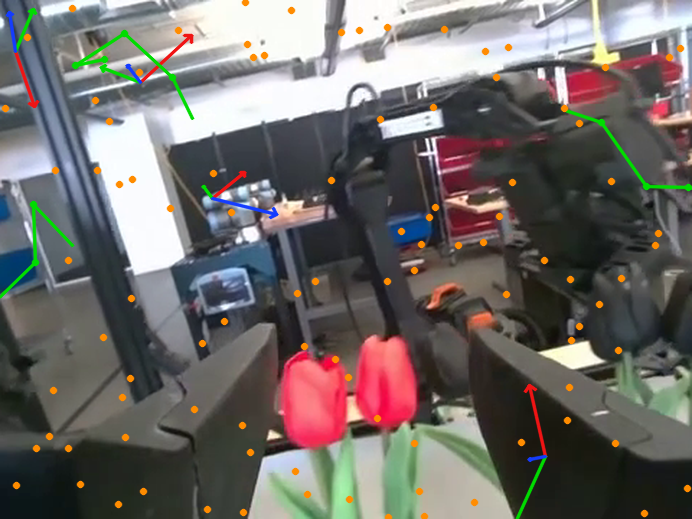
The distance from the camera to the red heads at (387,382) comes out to twenty-four centimetres.
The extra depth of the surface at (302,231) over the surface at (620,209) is two hundred seventy-two centimetres.
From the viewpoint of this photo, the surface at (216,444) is six centimetres away.
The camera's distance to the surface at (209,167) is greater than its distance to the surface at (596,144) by four hundred eleven centimetres.
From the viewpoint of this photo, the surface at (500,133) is forty-three centimetres away.
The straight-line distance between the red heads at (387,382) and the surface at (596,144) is twenty-seven centimetres.
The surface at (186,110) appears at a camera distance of four hundred eighty-eight centimetres.
